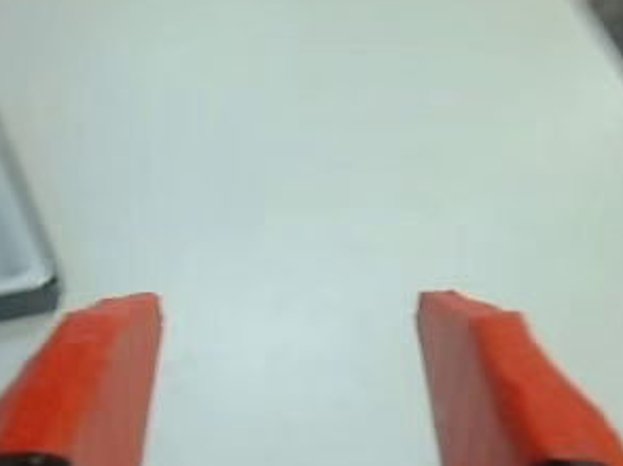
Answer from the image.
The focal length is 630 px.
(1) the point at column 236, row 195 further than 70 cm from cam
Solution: no
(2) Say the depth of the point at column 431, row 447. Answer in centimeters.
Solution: ~27.6 cm
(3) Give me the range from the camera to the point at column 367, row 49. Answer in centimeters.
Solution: ~42.7 cm
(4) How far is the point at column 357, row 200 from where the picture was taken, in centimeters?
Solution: ~34.6 cm
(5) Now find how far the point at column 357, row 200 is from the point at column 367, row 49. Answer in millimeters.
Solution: ~125 mm
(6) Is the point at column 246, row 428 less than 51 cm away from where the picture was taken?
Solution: yes
